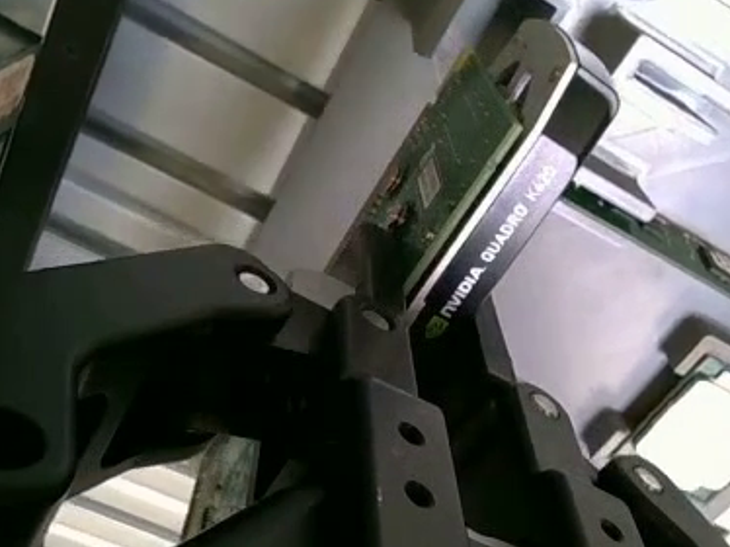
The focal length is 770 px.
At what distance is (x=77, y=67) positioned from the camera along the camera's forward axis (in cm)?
21.6

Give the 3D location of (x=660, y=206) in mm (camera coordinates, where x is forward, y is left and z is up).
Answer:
(239, -92, 21)

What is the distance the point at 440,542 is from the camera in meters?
0.074

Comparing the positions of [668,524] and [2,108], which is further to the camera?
[2,108]

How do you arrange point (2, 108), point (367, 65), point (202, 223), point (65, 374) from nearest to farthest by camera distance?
point (65, 374) → point (2, 108) → point (367, 65) → point (202, 223)

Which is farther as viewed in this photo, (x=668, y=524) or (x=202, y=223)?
(x=202, y=223)

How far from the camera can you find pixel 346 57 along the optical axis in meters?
0.230

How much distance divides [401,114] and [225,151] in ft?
0.185

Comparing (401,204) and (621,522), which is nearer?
(621,522)

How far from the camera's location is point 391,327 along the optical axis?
120 mm

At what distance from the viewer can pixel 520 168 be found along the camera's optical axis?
0.411 feet

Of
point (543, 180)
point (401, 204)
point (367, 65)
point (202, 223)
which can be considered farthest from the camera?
point (202, 223)

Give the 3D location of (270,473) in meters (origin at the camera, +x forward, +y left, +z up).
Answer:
(0.104, 0.013, -0.027)

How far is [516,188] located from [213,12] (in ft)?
0.443

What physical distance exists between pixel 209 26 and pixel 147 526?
210 millimetres

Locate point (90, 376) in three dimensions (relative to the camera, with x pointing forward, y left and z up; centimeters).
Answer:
(8.3, 2.9, -1.1)

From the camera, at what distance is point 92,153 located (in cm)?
24.7

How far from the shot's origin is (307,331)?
0.371 feet

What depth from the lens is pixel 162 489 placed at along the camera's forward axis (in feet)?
1.032

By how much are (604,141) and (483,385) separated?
0.129m

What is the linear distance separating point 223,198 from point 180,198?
0.014 metres

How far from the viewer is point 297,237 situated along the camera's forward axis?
25.5 cm

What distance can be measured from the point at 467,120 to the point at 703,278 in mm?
112
